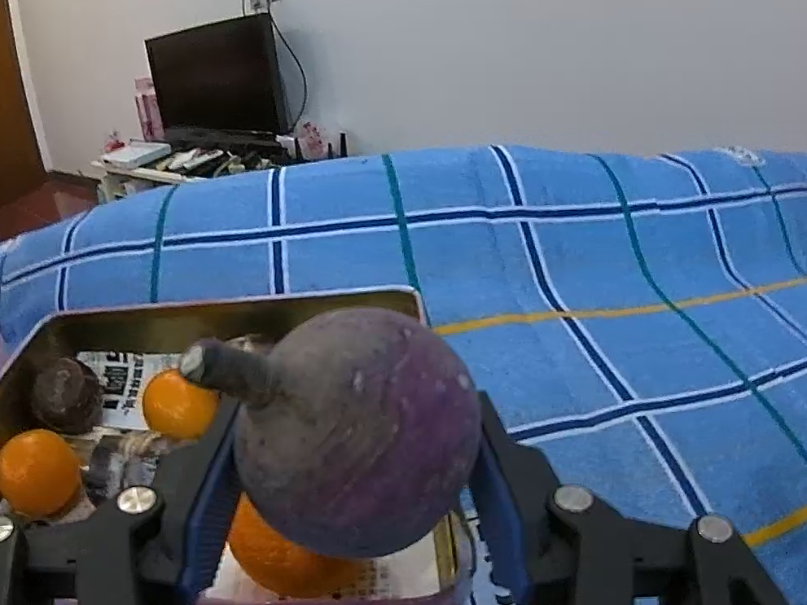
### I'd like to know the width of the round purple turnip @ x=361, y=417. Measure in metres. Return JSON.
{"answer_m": 0.051}

